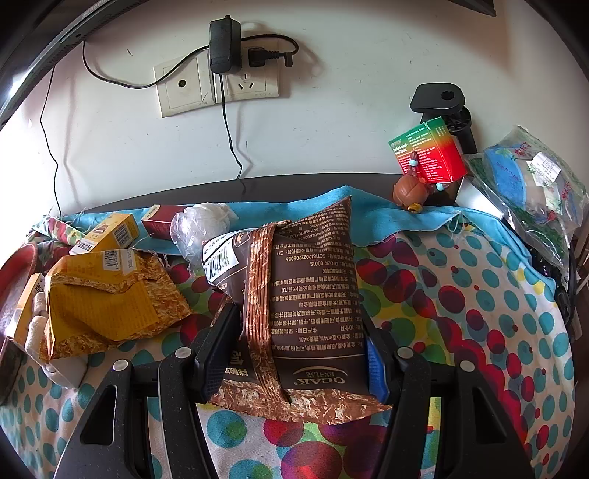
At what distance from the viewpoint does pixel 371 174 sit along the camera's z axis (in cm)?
32.6

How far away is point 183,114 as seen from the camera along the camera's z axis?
249mm

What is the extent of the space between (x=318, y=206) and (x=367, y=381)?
0.170 m

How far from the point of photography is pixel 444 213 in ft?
0.682

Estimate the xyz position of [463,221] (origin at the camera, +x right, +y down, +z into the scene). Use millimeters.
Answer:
(192, -32, 202)

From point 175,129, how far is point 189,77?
8.2 centimetres

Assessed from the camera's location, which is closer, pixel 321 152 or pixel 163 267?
pixel 163 267

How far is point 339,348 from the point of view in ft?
0.271

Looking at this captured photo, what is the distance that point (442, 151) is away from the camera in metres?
0.190

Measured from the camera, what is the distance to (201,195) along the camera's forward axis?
299 mm

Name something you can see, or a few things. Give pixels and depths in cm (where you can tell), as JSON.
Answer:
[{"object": "green-red box", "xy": [427, 151], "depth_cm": 21.2}, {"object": "red box", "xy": [162, 221], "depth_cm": 20.2}, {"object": "brown figurine", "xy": [408, 192], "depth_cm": 22.5}, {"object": "clear plastic wad", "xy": [198, 225]}, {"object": "yellow snack bag", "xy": [106, 302], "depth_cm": 12.6}, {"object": "plastic packet", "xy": [530, 184]}]

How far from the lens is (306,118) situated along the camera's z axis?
0.897 feet

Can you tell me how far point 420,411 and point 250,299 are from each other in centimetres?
7.9

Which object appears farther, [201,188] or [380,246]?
[201,188]

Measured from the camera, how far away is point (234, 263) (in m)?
0.116

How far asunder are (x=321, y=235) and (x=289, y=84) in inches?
9.70

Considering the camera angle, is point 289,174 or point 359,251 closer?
point 359,251

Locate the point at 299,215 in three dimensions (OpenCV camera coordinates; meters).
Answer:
(0.006, -0.036, 0.231)
